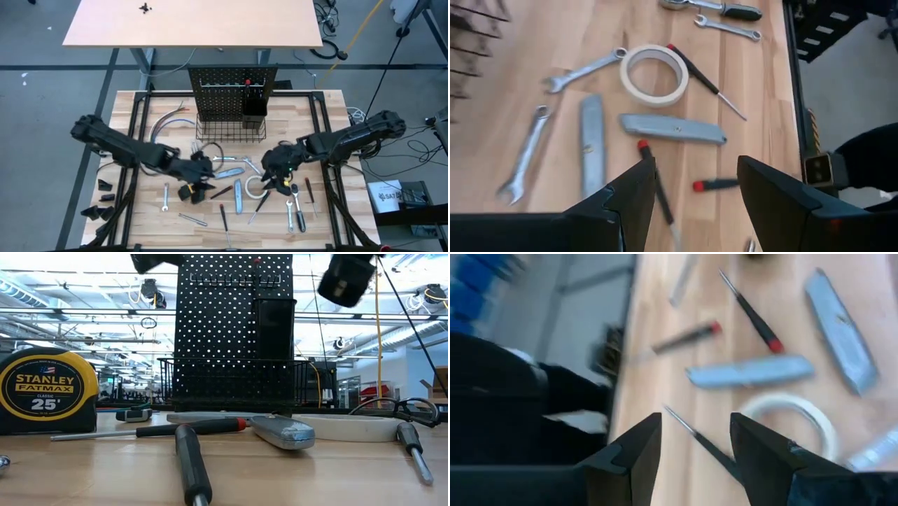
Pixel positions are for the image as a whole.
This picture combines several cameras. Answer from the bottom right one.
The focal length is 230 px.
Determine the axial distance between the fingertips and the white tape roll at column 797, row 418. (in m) I'd say 0.12 m.
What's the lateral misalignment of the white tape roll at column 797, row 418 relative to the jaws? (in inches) From here, 5 in to the right.
